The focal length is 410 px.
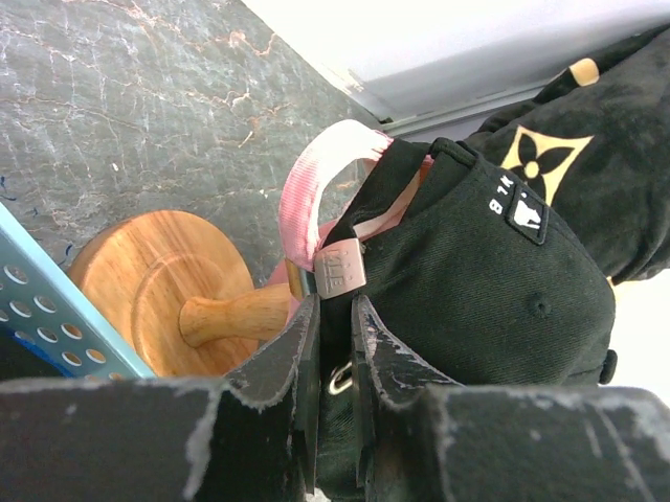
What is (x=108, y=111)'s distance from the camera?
0.268 meters

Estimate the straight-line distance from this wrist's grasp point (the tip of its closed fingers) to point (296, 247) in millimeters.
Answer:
25

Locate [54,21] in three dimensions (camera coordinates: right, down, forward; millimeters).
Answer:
(-174, -139, 245)

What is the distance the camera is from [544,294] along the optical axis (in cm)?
16.6

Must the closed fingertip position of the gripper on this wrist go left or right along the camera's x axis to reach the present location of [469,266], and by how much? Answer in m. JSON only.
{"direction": "right", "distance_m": 0.054}

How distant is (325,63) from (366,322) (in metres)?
0.558

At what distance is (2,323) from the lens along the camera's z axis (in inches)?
6.62

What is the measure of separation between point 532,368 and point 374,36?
50.8 centimetres

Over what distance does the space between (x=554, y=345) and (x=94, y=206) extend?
26.2 centimetres

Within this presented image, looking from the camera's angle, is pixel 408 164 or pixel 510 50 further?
pixel 510 50

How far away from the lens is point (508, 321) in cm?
16.3

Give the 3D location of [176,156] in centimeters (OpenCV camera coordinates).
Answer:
(-12.9, -7.3, 31.7)

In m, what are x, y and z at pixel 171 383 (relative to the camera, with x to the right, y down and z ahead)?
(-0.014, 0.011, 0.034)

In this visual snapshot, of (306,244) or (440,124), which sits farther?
(440,124)

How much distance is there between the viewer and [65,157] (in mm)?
238

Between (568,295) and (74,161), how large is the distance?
275mm

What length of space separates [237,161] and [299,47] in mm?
236

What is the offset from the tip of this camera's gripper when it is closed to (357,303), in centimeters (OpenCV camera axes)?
(0.7, -0.2, -2.0)

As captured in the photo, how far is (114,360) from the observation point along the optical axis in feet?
0.545

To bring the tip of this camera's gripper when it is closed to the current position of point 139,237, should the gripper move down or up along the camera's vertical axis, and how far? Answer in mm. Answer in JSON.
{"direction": "up", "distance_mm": 27}

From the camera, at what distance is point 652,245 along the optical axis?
1.799 feet

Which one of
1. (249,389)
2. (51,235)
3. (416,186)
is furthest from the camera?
(51,235)

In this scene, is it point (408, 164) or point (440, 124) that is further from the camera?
point (440, 124)

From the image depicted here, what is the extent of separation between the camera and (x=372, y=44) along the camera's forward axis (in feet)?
1.846

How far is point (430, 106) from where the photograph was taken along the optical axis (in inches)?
31.84

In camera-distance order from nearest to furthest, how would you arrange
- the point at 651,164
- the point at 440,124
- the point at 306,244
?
the point at 306,244 < the point at 651,164 < the point at 440,124

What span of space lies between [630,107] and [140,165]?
589mm
